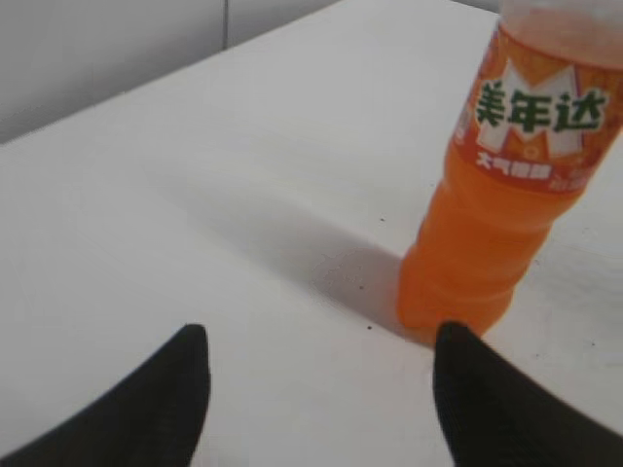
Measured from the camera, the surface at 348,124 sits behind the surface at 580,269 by ten centimetres.
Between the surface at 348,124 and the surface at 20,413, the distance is thirty centimetres.
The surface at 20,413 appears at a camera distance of twenty centimetres.
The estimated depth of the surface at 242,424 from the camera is twenty-one centimetres.
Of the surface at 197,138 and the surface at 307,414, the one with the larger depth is the surface at 197,138.
